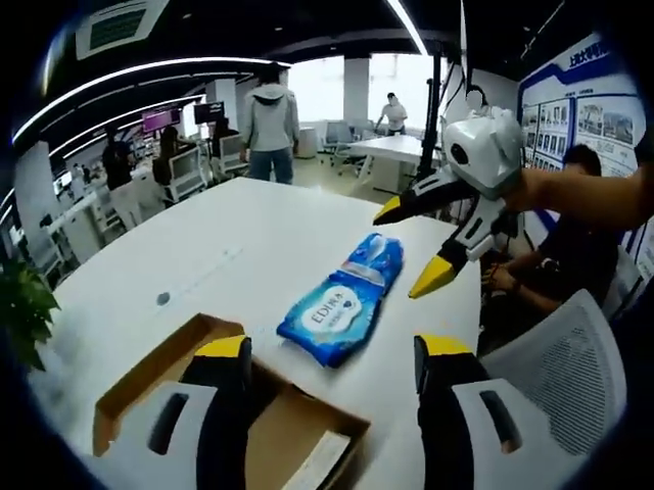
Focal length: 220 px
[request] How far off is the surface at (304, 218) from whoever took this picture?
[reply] The depth is 66.7 cm.
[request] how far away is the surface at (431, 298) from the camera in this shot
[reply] It's roughly 39.6 cm from the lens.
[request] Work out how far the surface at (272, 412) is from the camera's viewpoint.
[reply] That's 21.5 cm.
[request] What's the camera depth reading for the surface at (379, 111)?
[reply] It's roughly 413.1 cm from the lens.
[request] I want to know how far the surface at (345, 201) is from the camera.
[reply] Roughly 77.9 cm from the viewpoint.
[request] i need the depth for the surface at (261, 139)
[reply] Estimated at 161.6 cm.
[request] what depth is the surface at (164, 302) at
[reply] Looks like 35.7 cm.
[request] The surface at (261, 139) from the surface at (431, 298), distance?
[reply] approx 177.5 cm
